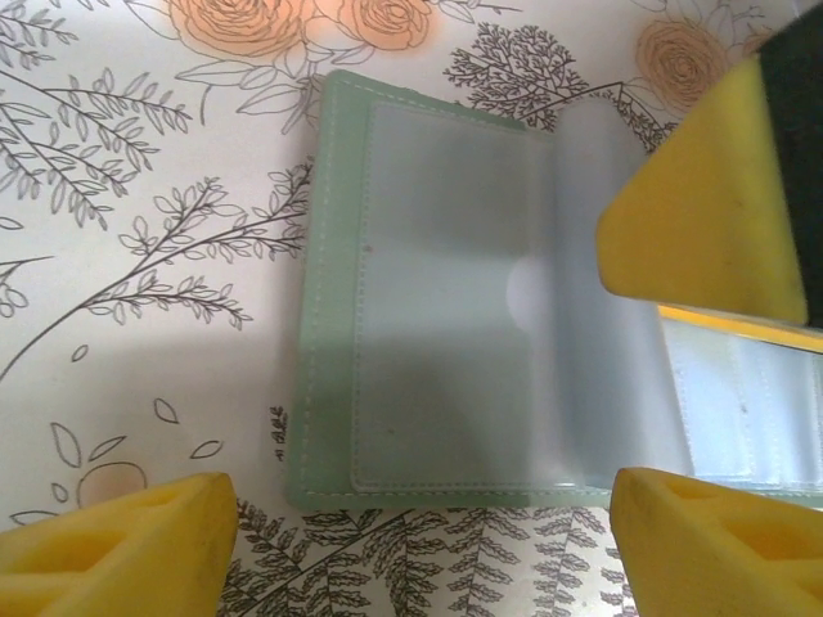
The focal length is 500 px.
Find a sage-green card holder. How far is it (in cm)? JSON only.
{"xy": [472, 372], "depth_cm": 12.3}
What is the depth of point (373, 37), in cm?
14.5
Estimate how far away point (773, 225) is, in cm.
6.0
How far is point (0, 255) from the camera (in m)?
0.109
